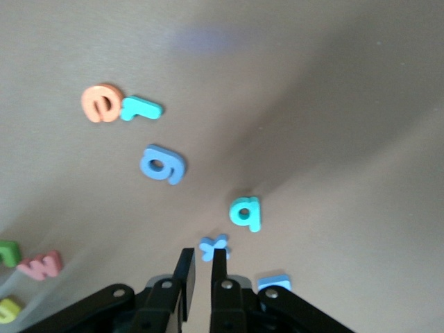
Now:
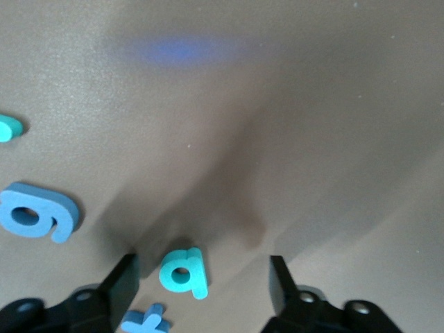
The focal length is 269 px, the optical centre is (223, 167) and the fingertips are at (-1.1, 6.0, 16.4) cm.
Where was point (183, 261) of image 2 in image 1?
[246, 203]
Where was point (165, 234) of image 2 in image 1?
[236, 184]
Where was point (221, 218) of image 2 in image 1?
[274, 177]
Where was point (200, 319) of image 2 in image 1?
[251, 248]
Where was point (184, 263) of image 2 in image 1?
[247, 205]
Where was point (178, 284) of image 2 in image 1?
[241, 219]
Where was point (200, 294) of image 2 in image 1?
[254, 228]
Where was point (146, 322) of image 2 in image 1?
[215, 245]
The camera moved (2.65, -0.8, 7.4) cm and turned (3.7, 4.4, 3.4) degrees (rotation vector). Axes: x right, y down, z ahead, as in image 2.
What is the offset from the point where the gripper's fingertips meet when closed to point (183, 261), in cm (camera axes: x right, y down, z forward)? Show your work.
Match in image 1: (246, 203)
Lens distortion: small
Without the rotation = (246, 203) rotated by (-3.7, -4.4, -3.4) degrees = (228, 220)
Disparity in x = 228 - 183 = 45 px
Pixels from centre = 228 - 223 = 5 px
Depth = (focal length * move right - pixels from centre * move ahead) / disparity = (269 * 2.65 - 5 * 7.4) / 45 = (712.85 - 37) / 45 = 675.85 / 45 = 15.0 cm
Right of the camera = (x - centre x) * depth / focal length = (183 - 223) * 15.0 / 269 = -2.2 cm
Down from the camera = (y - centre y) * depth / focal length = (261 - 167) * 15.0 / 269 = 5.2 cm
Offset = (right, down, depth) - fingertips = (-2.2, 5.2, 15.0) - (-1.1, 6.0, 16.4) = (-1.1, -0.8, -1.4) cm
Between the fingers? yes
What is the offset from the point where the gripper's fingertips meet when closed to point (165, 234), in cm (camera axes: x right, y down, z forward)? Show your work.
Match in image 1: (236, 184)
Lens distortion: small
Without the rotation = (236, 184) rotated by (-3.7, -4.4, -3.4) degrees = (217, 201)
Disparity in x = 217 - 165 = 52 px
Pixels from centre = 217 - 223 = -6 px
Depth = (focal length * move right - pixels from centre * move ahead) / disparity = (269 * 2.65 - (-6) * 7.4) / 52 = (712.85 - (-44.4)) / 52 = 757.25 / 52 = 14.6 cm
Right of the camera = (x - centre x) * depth / focal length = (165 - 223) * 14.6 / 269 = -3.1 cm
Down from the camera = (y - centre y) * depth / focal length = (234 - 167) * 14.6 / 269 = 3.6 cm
Offset = (right, down, depth) - fingertips = (-3.1, 3.6, 14.6) - (-1.1, 6.0, 16.4) = (-2.0, -2.4, -1.8) cm
Between the fingers? no
